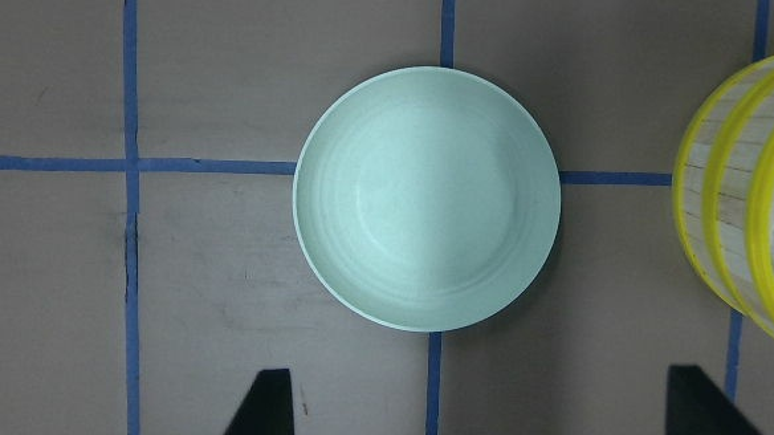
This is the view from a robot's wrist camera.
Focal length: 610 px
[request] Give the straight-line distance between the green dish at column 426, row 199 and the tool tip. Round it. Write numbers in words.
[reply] Thirty-three centimetres.
